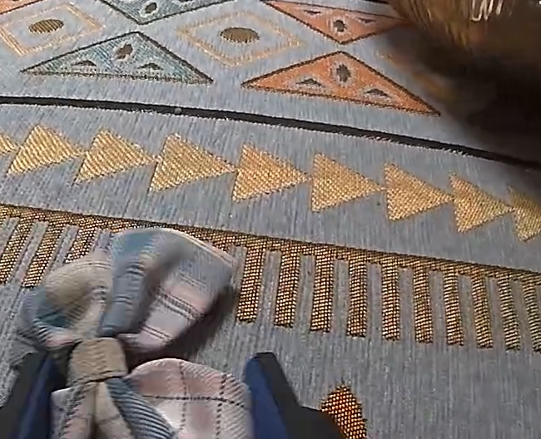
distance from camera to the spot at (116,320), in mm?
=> 116
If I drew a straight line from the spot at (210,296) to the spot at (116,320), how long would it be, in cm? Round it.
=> 3
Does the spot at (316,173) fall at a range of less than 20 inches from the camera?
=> yes
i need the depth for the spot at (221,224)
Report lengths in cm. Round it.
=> 16
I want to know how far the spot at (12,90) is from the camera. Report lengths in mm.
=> 194
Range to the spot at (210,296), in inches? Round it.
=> 5
